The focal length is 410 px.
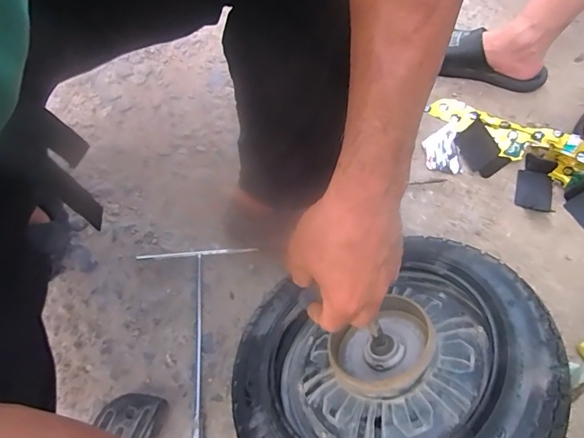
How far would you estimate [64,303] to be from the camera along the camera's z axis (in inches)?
24.74

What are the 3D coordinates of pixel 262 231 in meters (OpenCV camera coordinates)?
(-0.046, 0.020, 0.656)

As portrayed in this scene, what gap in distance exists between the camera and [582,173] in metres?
0.694

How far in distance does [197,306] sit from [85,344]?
0.163 meters

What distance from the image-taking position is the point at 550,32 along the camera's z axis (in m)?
0.707

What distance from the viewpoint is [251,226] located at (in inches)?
26.11

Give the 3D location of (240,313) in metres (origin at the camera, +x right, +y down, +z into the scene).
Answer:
(-0.077, 0.143, 0.622)

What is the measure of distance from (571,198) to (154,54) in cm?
86.4

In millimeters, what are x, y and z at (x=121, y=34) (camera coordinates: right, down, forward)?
(-188, -204, 461)

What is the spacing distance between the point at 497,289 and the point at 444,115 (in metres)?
0.445

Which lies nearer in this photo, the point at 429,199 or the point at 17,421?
the point at 17,421

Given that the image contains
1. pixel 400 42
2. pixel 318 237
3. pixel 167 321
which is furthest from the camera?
pixel 167 321

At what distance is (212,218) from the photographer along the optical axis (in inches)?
26.67

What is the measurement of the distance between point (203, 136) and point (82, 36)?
12.60 inches

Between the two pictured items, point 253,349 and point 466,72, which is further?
point 466,72

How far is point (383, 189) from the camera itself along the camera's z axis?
10.55 inches

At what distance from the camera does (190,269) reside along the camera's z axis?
64.7 centimetres

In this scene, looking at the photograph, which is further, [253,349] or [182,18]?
[253,349]

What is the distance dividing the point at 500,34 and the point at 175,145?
2.113ft

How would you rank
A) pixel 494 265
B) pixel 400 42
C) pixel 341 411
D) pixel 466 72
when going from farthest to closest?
pixel 466 72, pixel 494 265, pixel 341 411, pixel 400 42

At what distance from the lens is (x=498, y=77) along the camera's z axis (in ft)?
2.619

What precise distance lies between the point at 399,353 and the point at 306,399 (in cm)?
12.2

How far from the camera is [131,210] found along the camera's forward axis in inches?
27.31
